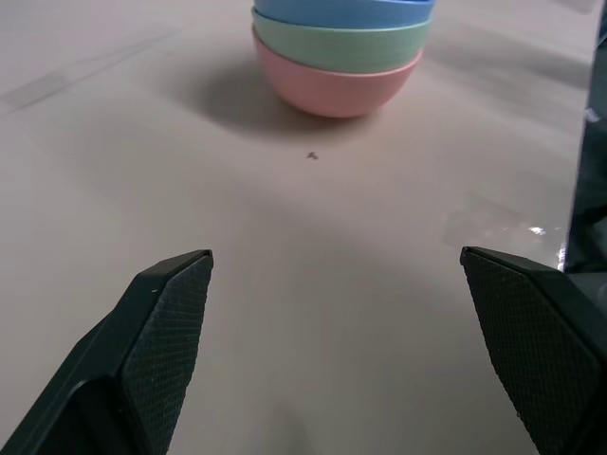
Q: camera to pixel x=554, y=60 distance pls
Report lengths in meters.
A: Approx. 0.412 m.
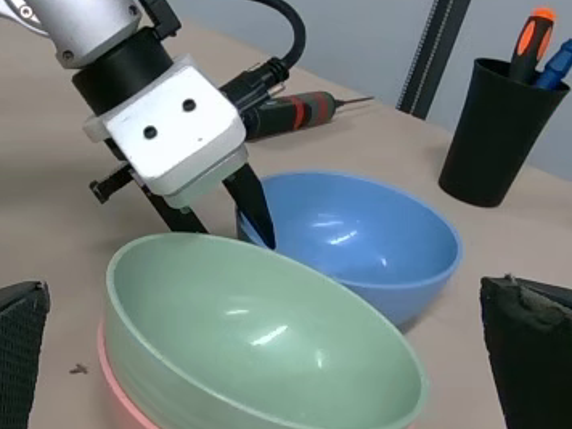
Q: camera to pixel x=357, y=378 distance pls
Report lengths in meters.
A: Approx. 0.293 m.
